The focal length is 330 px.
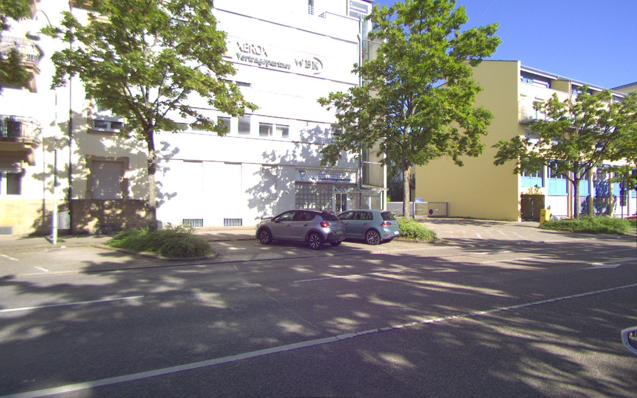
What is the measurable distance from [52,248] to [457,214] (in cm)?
3424

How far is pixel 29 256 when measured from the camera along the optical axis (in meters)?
9.73

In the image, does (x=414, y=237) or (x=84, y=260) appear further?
(x=414, y=237)

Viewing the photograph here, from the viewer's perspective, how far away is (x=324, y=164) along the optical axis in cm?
2213

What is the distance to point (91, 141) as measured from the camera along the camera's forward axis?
651 inches

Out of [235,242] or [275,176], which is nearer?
[235,242]

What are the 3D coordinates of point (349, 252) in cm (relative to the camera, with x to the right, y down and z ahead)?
(103, 174, 1164)

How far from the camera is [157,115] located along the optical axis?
11.4 m

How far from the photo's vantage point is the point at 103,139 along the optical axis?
16722mm

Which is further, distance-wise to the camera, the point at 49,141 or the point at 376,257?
the point at 49,141

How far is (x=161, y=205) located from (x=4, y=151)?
691 centimetres

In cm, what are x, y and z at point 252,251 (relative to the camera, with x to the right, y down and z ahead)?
(-237, 168, 1137)

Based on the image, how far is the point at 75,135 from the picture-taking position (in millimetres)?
16229

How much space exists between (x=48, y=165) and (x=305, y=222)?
13066mm

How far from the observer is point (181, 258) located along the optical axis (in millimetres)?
9800

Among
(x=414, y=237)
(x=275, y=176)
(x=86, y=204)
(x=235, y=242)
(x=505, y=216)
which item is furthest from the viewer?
(x=505, y=216)

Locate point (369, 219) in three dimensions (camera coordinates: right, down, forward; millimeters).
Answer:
(2123, 737, 14168)

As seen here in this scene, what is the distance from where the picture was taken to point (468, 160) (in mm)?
35264

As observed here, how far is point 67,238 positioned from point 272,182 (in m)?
10.7

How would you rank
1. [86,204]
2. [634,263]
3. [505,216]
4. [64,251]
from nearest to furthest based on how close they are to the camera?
1. [634,263]
2. [64,251]
3. [86,204]
4. [505,216]

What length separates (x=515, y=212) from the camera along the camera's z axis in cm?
3053

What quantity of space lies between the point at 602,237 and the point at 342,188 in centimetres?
1460

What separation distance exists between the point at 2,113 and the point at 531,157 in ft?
100
